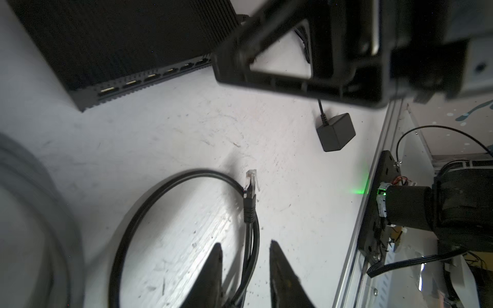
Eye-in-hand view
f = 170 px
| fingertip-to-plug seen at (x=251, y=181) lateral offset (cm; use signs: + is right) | 0.7 |
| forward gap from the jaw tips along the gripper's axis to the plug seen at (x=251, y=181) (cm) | 6.5 |
